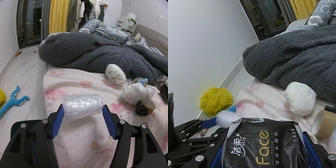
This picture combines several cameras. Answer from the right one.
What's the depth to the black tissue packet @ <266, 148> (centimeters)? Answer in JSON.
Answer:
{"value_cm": 8.5}
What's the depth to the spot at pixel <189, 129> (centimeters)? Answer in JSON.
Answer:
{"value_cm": 21.4}
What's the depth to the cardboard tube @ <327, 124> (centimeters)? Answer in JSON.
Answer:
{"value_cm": 13.2}
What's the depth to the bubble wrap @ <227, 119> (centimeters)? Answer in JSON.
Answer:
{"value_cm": 23.8}
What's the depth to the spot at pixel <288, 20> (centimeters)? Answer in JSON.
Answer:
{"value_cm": 165.1}
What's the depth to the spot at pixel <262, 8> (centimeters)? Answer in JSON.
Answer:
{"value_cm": 203.5}
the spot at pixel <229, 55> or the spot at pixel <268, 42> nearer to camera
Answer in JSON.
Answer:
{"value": "spot at pixel <268, 42>"}
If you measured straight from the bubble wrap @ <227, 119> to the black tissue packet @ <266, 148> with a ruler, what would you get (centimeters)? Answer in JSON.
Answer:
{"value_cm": 16.7}
